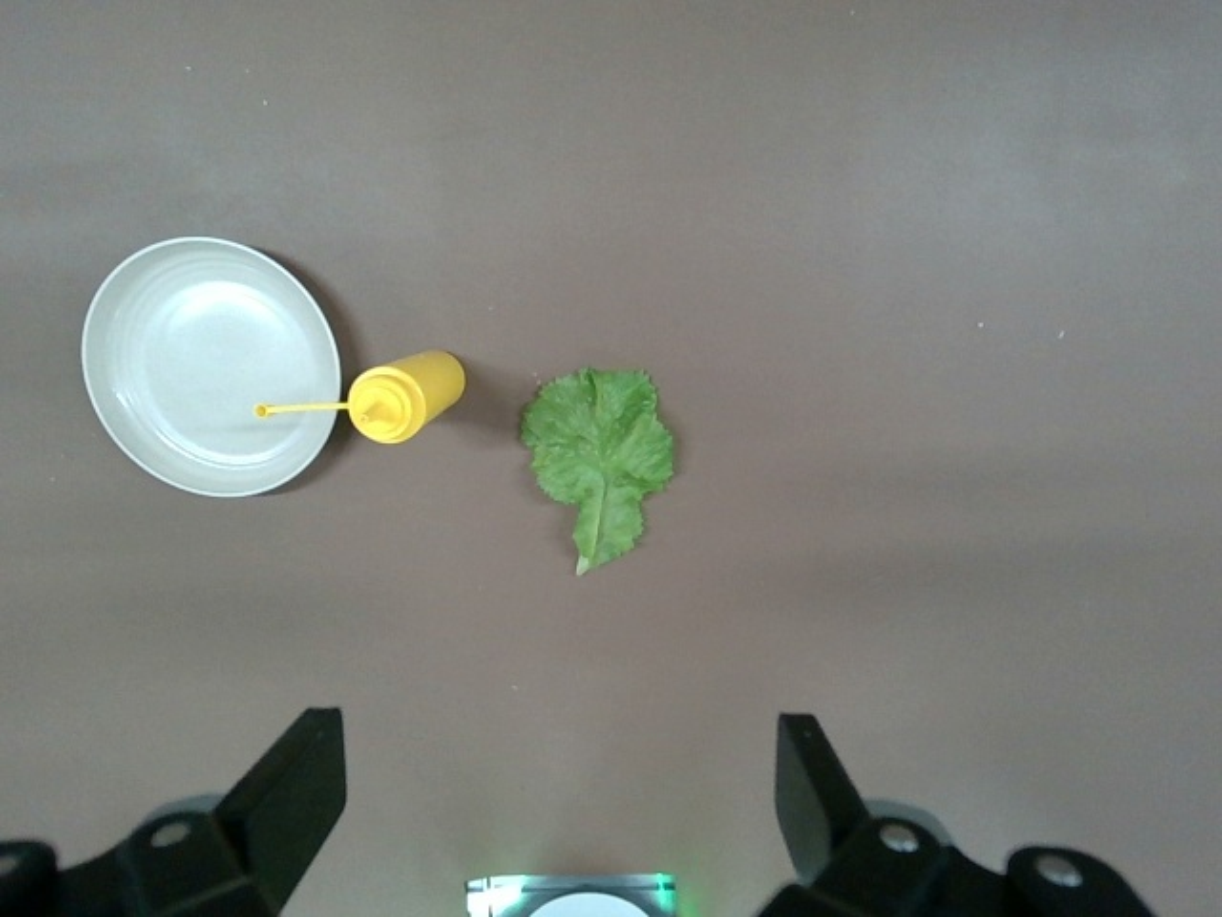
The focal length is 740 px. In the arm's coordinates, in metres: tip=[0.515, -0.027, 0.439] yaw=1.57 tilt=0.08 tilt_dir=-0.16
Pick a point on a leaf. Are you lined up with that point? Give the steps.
Leaf: pixel (596, 438)
Spot straight below the gripper: (602, 435)
Gap right in the picture ≈ -0.005 m
Gap up in the picture ≈ -0.003 m
Picture right, in the arm's axes = (cos(yaw), sin(yaw)) = (cos(1.57), sin(1.57)) = (0.001, 1.000)
Picture up, in the arm's axes = (-sin(yaw), cos(yaw)) = (-1.000, 0.001)
Move = gap right × picture right + gap up × picture up = -0.005 × (0.001, 1.000) + (-0.003) × (-1.000, 0.001) = (0.003, -0.005) m
Goal = tip + move = (0.515, -0.027) + (0.003, -0.005) = (0.518, -0.032) m
Distance to move = √(0.003² + (-0.005)²) = 0.006 m
Lined up (within 0.02 m)? 0.006 < 0.02, so yes
